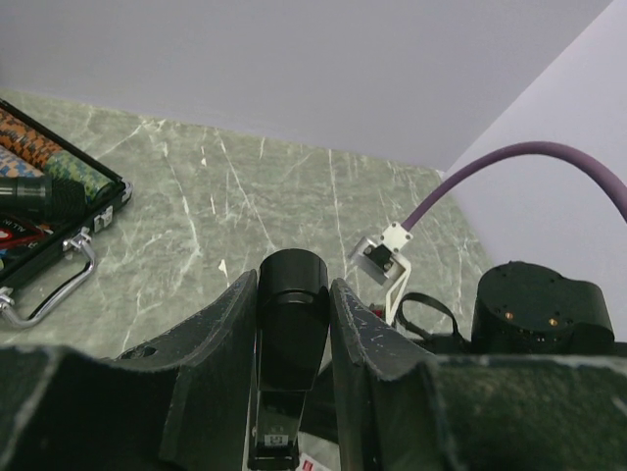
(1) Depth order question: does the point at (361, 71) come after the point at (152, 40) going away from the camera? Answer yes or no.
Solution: Yes.
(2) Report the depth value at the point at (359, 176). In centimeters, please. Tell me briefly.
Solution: The camera is 79.2 centimetres from the point at (359, 176).
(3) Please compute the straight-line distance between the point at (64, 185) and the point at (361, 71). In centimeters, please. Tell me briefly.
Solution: Estimated: 49.7 centimetres.
